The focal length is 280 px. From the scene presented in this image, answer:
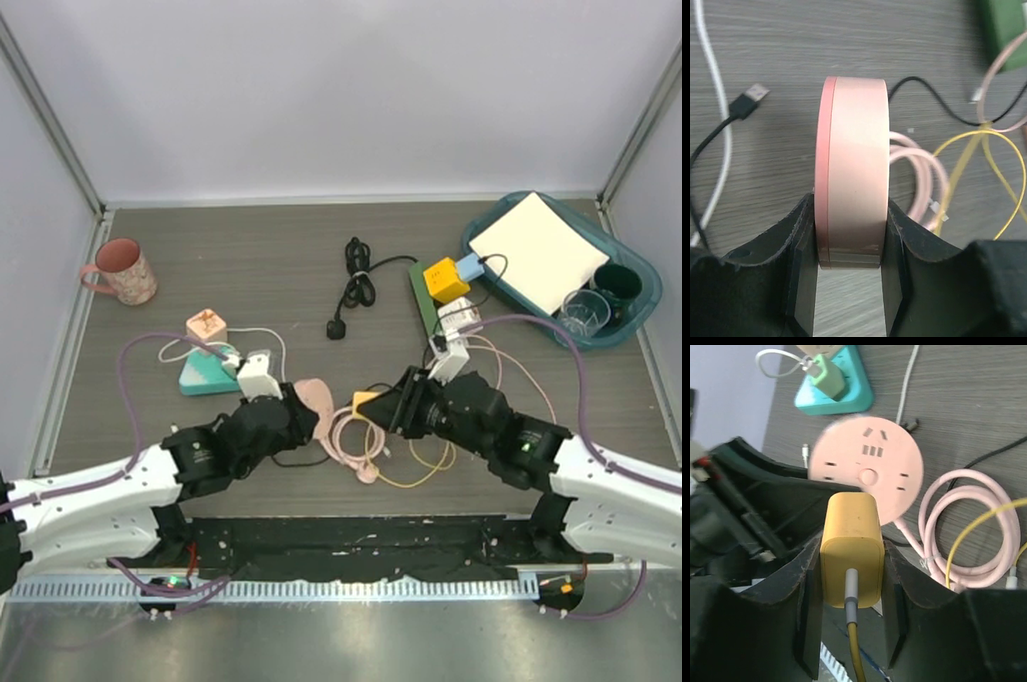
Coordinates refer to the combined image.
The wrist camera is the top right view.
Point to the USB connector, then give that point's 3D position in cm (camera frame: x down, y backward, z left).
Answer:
(755, 93), at (-5.5, -19.9, 7.5)

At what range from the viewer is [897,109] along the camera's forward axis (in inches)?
10.56

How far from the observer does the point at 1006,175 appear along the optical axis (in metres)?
0.346

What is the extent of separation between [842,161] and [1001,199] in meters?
0.302

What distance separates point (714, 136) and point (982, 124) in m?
0.284

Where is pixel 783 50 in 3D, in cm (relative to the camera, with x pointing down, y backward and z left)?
(-9.4, -21.7, 5.9)

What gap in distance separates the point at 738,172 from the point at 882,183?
0.438 feet

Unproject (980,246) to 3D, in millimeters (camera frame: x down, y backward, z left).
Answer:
(11, -38, -17)

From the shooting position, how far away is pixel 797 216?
0.111 meters

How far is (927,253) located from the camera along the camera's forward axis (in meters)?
0.075

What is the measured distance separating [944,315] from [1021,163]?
13.90 inches

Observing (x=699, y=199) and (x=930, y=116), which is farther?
(x=930, y=116)

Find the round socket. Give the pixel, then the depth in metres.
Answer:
(851, 168), 0.102 metres

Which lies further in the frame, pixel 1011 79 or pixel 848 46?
pixel 1011 79

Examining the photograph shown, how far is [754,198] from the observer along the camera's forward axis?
20.1 cm

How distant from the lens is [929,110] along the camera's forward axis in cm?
28.8

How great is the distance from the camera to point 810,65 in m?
0.227

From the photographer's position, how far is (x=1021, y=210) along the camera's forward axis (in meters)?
0.359

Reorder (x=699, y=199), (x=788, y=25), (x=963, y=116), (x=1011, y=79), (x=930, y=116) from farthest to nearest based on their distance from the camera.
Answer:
(x=1011, y=79)
(x=963, y=116)
(x=930, y=116)
(x=788, y=25)
(x=699, y=199)
